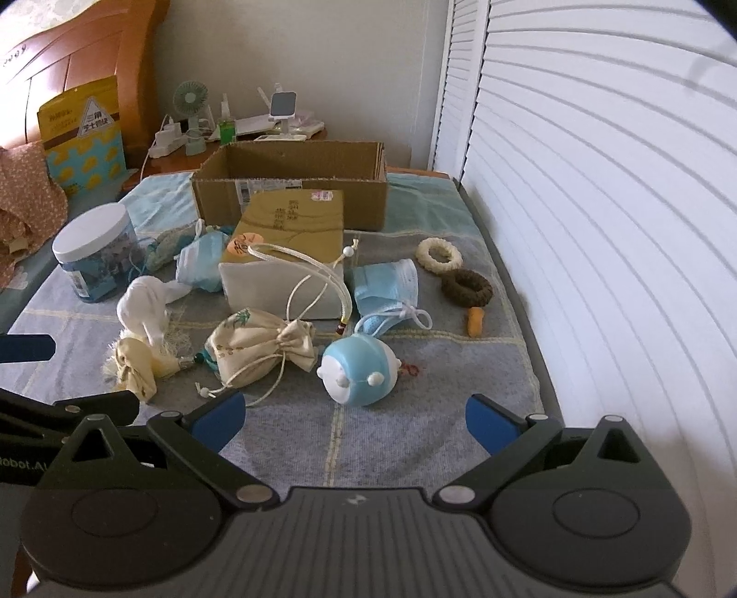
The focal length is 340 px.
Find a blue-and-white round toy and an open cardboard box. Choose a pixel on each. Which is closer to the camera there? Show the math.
Blue-and-white round toy: pixel (359, 373), depth: about 20.0 cm
Open cardboard box: pixel (295, 184), depth: about 34.4 cm
Comparison: 20.0 < 34.4
Closer: blue-and-white round toy
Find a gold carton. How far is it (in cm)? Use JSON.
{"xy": [286, 244], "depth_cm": 25.7}
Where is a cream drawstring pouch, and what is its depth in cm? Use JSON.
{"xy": [258, 345], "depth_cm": 22.2}
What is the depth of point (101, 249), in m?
0.266
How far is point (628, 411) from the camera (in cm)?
15.4
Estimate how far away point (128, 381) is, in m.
0.199
